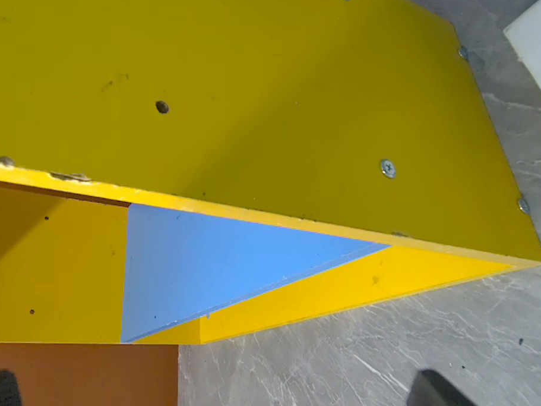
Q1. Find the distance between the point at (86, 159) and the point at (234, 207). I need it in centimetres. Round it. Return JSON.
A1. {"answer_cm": 6}

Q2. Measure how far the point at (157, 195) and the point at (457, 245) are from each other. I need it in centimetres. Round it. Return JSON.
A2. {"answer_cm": 17}

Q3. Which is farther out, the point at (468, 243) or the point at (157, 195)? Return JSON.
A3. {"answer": "point at (468, 243)"}

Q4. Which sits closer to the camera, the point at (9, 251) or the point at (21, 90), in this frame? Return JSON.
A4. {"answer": "point at (21, 90)"}

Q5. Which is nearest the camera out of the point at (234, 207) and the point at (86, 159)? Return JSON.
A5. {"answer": "point at (86, 159)"}

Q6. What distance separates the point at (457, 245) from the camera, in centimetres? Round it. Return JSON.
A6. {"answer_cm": 24}

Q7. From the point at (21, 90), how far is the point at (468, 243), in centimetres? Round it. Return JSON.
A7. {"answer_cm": 24}

